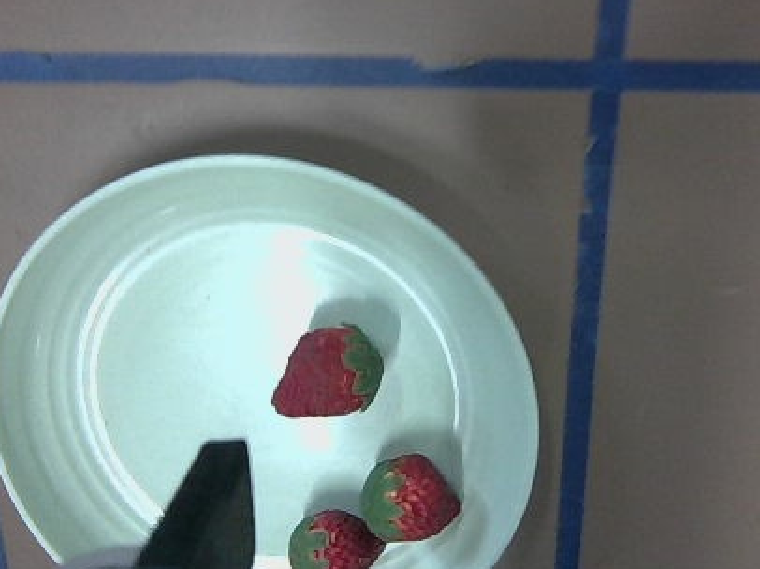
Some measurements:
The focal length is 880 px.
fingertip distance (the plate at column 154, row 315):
7.7 inches
